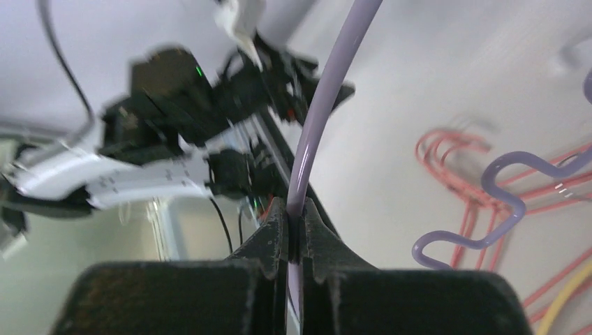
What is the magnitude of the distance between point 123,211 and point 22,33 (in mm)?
645

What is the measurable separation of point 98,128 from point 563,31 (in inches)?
21.74

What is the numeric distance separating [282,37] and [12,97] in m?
0.58

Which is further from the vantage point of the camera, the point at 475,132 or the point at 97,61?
the point at 97,61

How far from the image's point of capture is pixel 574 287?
0.30 meters

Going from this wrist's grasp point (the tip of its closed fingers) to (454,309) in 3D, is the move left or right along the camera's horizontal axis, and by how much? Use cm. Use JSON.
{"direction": "right", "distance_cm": 1.8}

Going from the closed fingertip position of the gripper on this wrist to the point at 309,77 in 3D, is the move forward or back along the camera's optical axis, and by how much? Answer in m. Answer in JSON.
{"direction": "forward", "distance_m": 0.181}

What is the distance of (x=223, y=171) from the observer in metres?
0.53

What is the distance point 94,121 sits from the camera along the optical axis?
14.34 inches

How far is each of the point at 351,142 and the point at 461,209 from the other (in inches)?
8.00

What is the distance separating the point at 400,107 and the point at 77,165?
1.495 ft

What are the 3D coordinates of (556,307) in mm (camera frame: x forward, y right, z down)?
(308, 266, 144)

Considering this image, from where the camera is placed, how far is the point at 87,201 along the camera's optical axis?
1.562 feet

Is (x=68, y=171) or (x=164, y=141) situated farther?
(x=68, y=171)

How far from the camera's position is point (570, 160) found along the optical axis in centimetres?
32.0

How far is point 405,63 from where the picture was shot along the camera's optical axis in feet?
1.54

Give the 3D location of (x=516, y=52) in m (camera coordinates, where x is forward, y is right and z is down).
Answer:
(0.368, 0.269, -0.142)

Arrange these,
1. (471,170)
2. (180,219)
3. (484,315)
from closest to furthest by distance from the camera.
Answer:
(484,315), (471,170), (180,219)

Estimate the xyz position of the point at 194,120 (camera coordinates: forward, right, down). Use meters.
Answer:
(0.326, -0.113, -0.051)

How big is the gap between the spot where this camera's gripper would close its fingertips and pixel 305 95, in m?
0.21

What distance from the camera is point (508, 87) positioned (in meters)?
0.37

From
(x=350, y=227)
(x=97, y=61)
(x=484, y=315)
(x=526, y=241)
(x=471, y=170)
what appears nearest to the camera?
(x=484, y=315)

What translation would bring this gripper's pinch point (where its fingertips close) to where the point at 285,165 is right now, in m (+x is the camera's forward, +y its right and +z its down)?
(0.461, -0.026, -0.021)

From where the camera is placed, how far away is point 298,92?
335 mm

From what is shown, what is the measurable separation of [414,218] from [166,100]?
13.79 inches

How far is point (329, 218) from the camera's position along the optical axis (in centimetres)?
52.8

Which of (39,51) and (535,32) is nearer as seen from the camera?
(535,32)
